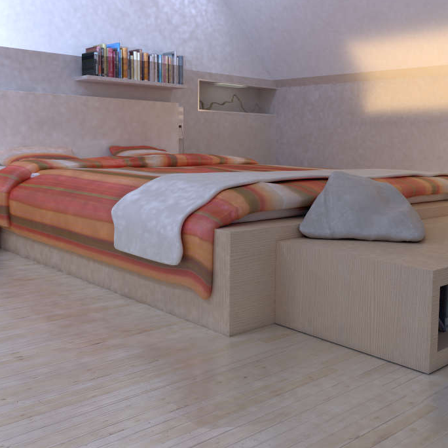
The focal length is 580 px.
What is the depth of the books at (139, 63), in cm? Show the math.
Edge pixels: (141, 49), (141, 80)
Physical size ≈ 26.1 cm
Size in pixels = 80 - 49 = 31 px
Distance = focal length · physical size / size in pixels = 580 · 26.1 / 31 = 488.3 cm
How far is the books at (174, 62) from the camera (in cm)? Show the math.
Edge pixels: (171, 51), (181, 84)
Physical size ≈ 29.8 cm
Size in pixels = √((181 - 171)² + (84 - 51)²) = 34 px
Distance = focal length · physical size / size in pixels = 580 · 29.8 / 34 = 508.4 cm
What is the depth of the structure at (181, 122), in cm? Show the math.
Edge pixels: (181, 106), (180, 138)
Physical size ≈ 29.6 cm
Size in pixels = √((181 - 180)² + (138 - 106)²) = 32 px
Distance = focal length · physical size / size in pixels = 580 · 29.6 / 32 = 536.5 cm
